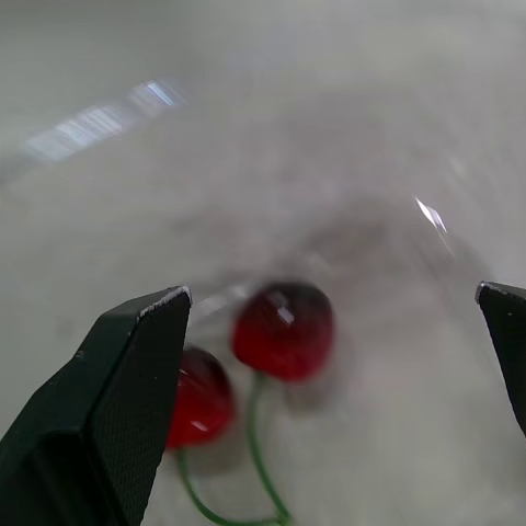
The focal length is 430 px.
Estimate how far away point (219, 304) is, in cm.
14.3
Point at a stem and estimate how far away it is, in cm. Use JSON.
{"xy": [181, 457], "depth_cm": 13.0}
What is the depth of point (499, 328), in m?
0.09
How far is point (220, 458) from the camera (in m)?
0.13
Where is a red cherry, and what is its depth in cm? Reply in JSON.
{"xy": [283, 331], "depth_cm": 11.8}
